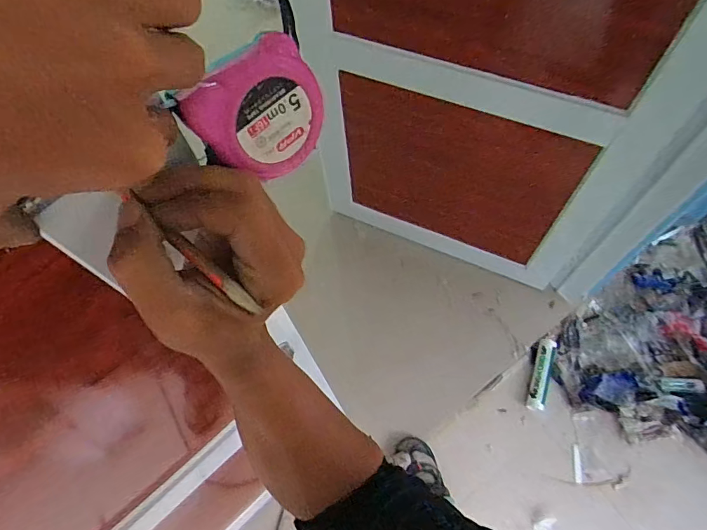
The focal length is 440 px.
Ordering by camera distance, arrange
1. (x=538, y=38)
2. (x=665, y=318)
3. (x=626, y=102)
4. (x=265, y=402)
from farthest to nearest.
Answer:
(x=665, y=318)
(x=538, y=38)
(x=626, y=102)
(x=265, y=402)

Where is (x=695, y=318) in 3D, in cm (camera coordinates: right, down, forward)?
(114.5, 18.0, 147.5)

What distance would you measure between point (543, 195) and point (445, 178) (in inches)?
14.67

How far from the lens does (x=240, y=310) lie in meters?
0.228

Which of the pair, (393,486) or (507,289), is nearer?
(393,486)

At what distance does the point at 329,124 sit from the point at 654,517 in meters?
1.429

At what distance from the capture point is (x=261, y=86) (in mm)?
214

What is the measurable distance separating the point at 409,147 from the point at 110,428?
4.322 ft

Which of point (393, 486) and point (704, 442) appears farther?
point (704, 442)

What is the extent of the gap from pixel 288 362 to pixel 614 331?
4.610 feet

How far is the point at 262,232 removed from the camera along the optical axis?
216mm

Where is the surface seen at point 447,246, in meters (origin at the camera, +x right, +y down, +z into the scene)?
(0.328, -0.065, 1.543)

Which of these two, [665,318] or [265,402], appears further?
[665,318]

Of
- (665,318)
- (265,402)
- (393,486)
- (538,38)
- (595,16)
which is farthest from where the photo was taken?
(665,318)

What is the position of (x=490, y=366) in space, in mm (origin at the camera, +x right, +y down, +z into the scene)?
(446, 330, 1433)

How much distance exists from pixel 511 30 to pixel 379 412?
3.945ft

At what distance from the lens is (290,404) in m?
0.316

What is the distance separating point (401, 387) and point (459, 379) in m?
0.191

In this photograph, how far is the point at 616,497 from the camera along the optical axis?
1260 mm

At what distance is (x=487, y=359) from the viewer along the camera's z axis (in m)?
1.441

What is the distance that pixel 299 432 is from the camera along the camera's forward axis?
33.0cm

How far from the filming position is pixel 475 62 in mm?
1302

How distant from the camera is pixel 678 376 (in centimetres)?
138.1
